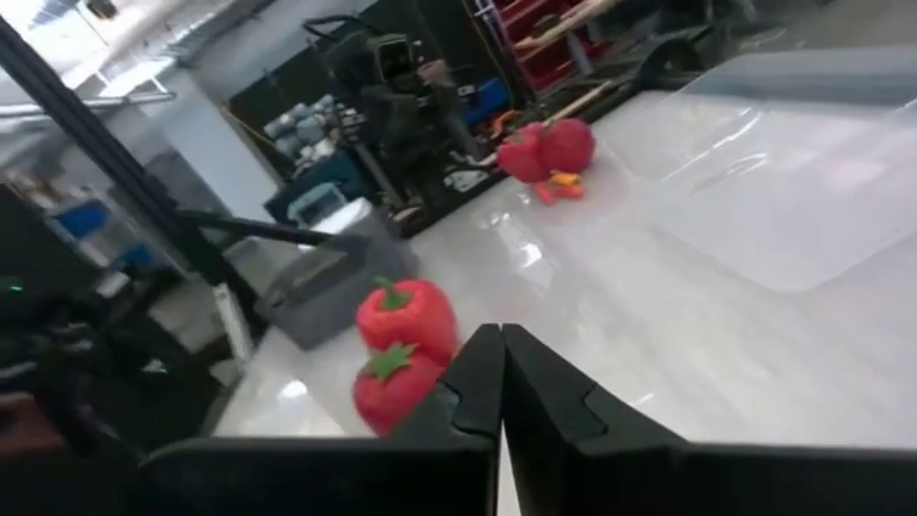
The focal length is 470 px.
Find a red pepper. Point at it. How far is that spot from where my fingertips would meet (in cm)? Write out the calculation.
Where the fingertips would meet: at (506, 339), depth: about 10.9 cm
Red pepper: at (406, 314), depth: about 36.7 cm
Forward = object depth - fingertip depth = 36.7 - 10.9 = 25.8 cm
Right of the fingertips: about -5.4 cm
Down from the fingertips: about 2.4 cm
Distance = sqrt(forward^2 + right^2 + down^2) = sqrt(25.8^2 + (-5.4)^2 + 2.4^2) = 26.5 cm
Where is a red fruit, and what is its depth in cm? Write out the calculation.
Position in the image: (396, 380)
Edge pixels: (361, 415), (415, 356)
Size in pixels = sqrt((415 - 361)^2 + (415 - 356)^2) = 80 px
True size: about 5.4 cm
Distance from the camera = focal length * true size / size in pixels = 470 * 5.4 / 80 = 31.7 cm
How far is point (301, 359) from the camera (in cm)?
59.3
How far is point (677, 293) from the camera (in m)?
0.325
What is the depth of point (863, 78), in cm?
38.6
